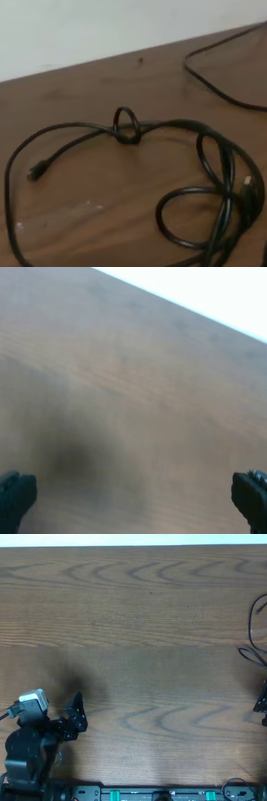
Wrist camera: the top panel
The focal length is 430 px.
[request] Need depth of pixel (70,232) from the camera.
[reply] approximately 13 inches
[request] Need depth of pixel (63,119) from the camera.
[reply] approximately 19 inches
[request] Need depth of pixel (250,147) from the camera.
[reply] approximately 16 inches
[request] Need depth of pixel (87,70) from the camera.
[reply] approximately 23 inches
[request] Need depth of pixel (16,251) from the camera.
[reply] approximately 13 inches
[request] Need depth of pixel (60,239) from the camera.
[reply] approximately 13 inches
